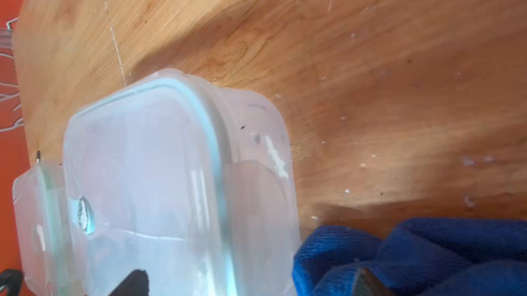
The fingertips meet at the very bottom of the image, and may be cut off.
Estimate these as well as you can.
Lateral offset direction of the lid at [42, 224] relative to the TCP: left or right? Reply in plain English.
Answer: Hmm, left.
Checking: how far is the lid at [42, 224] from my camera right now? Reply in plain English.
Answer: It's about 0.290 m away.
